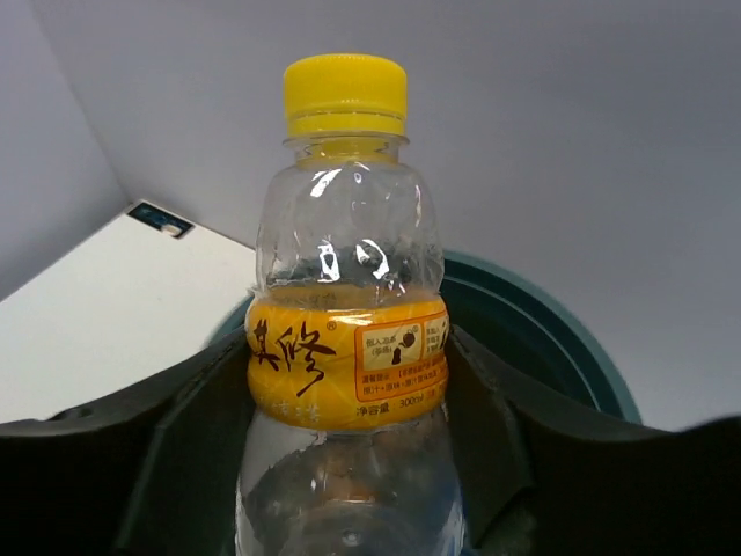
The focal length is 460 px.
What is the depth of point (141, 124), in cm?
56.7
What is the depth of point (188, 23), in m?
0.425
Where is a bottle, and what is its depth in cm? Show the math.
Location: (349, 474)
Endpoints: (251, 305), (444, 305)
Apparent span = 444 - 251 = 193 px
True span ≈ 5.5 cm
Distance from the camera = focal length × true span / apparent span = 460 × 5.5 / 193 = 13.1 cm
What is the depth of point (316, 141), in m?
0.126
